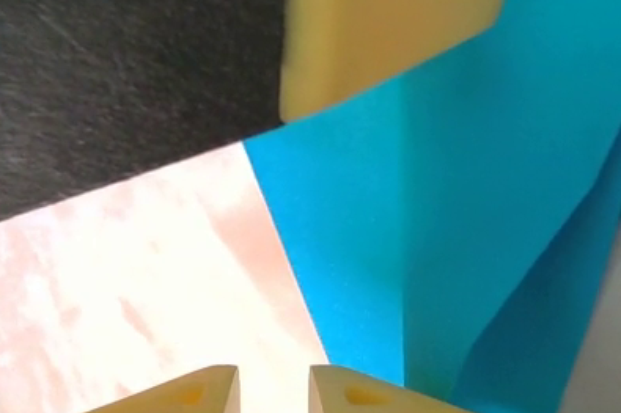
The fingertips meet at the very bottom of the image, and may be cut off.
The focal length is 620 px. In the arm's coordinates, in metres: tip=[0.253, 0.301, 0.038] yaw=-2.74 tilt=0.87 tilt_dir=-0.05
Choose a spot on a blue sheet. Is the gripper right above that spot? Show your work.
Blue sheet: at (445, 208)
Spot straight below the gripper: (393, 339)
Error right in the image ≈ 0.010 m
Error up in the image ≈ 0.027 m
Image right, in the arm's axes = (cos(yaw), sin(yaw)) = (cos(-2.74), sin(-2.74)) = (-0.920, -0.391)
Image up, in the arm's axes = (-sin(yaw), cos(yaw)) = (0.391, -0.920)
Move = error right · image right + error up · image up = 0.010 · (-0.920, -0.391) + 0.027 · (0.391, -0.920) = (0.001, -0.029) m
Target = tip + move = (0.253, 0.301) + (0.001, -0.029) = (0.254, 0.272) m
Distance to move = √(0.001² + (-0.029)²) = 0.029 m
Lined up (within 0.02 m)? 0.029 ≥ 0.02, so no
